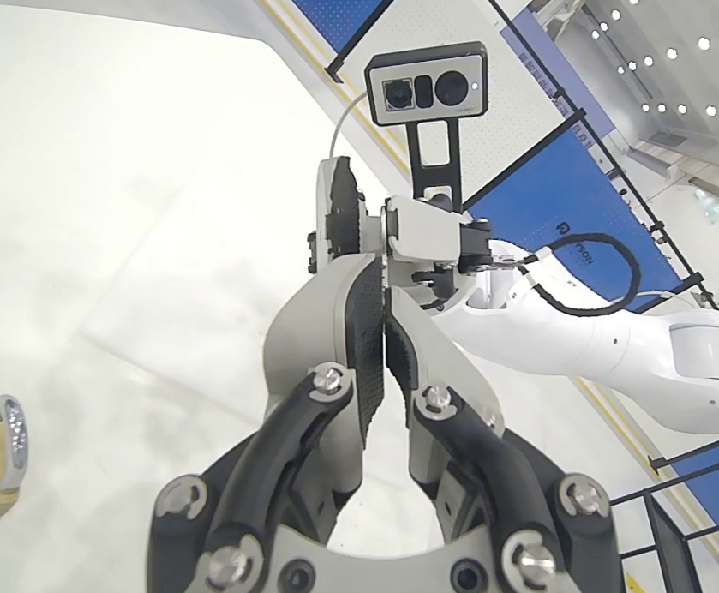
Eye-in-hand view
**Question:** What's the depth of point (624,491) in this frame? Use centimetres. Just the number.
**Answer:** 286.9

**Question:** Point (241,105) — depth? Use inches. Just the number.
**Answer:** 21.0

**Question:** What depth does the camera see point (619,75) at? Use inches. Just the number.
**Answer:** 225.9

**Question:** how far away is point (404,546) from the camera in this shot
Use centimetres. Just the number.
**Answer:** 35.8

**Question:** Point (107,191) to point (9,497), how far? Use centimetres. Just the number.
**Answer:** 22.5

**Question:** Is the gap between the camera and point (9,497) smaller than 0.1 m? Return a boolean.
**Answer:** False

